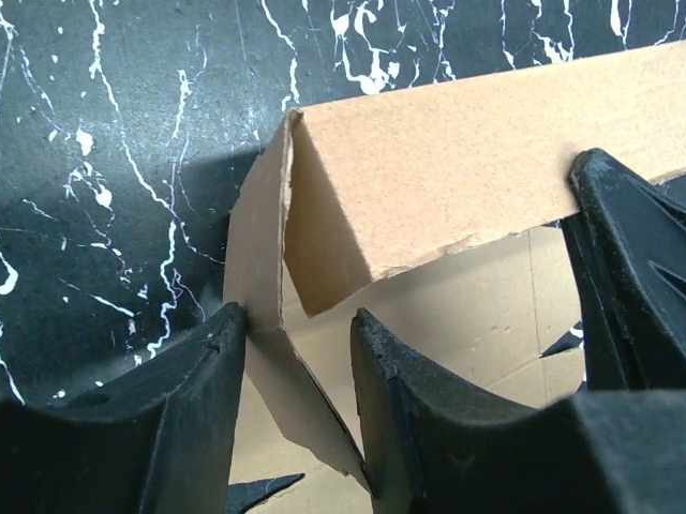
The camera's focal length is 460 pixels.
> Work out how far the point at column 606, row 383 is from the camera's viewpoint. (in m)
0.142 metres
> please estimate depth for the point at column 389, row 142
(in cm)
12.4 centimetres
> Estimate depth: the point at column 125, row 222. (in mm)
181 millimetres
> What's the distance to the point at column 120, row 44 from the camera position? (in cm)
17.1 centimetres
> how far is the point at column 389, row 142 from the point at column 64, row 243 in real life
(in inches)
5.2 inches
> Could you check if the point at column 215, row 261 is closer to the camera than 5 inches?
no
